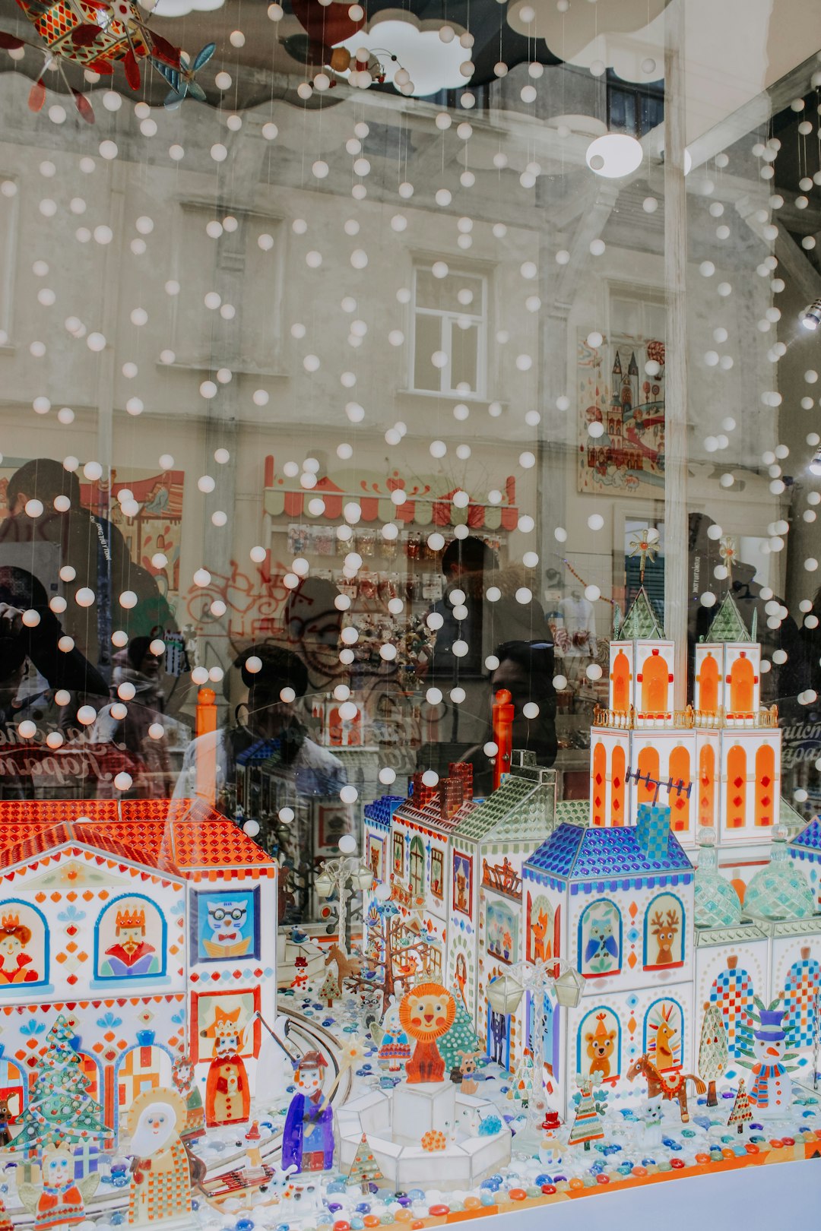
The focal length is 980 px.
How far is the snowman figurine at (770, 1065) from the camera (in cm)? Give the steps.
Endpoints: (771, 1002), (771, 1114)
Actual size ≈ 19.9 cm
Apparent size = 1114 − 1002 = 112 px
Distance = focal length × actual size / apparent size = 980 × 19.9 / 112 = 174.1 cm
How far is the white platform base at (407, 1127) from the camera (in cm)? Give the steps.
Endpoints: (336, 1139), (510, 1133)
Actual size ≈ 27.2 cm
Apparent size = √((510 − 336)² + (1139 − 1133)²) = 174 px
Distance = focal length × actual size / apparent size = 980 × 27.2 / 174 = 153.2 cm
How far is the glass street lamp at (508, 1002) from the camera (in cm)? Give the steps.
Endpoints: (575, 969), (530, 1120)
Actual size ≈ 26.6 cm
Apparent size = √((575 − 530)² + (1120 − 969)²) = 158 px
Distance = focal length × actual size / apparent size = 980 × 26.6 / 158 = 165.0 cm
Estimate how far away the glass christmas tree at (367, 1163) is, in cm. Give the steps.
Endpoints: (365, 1133), (347, 1184)
Actual size ≈ 8.2 cm
Apparent size = √((365 − 347)² + (1184 − 1133)²) = 54 px
Distance = focal length × actual size / apparent size = 980 × 8.2 / 54 = 148.8 cm
